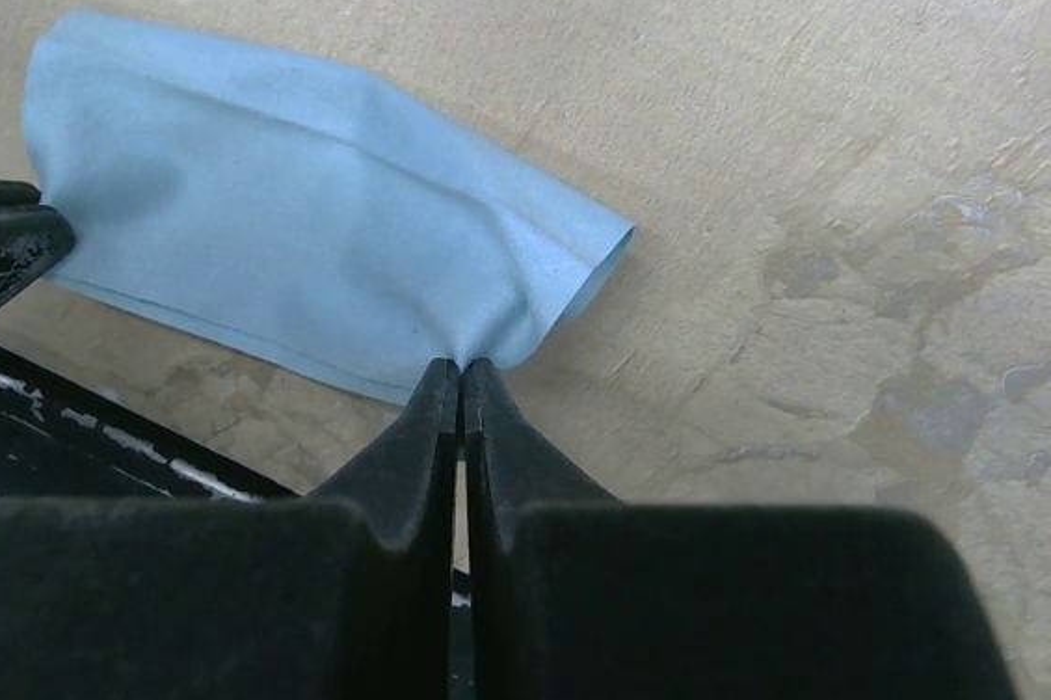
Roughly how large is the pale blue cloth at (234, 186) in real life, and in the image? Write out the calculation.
Actual size ≈ 12.2 cm
Edge pixels: (25, 110), (577, 312)
Size in the image = √((577 - 25)² + (312 - 110)²) = 588 px
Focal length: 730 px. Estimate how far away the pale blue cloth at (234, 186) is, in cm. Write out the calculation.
Distance = focal length · actual size / size in the image = 730 · 12.2 / 588 = 15.1 cm
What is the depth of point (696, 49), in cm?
15.6
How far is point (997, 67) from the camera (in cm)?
14.9
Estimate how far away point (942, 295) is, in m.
0.159
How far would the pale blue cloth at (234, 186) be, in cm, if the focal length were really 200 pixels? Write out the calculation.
Distance = focal length · actual size / size in the image = 200 · 12.2 / 588 = 4.1 cm
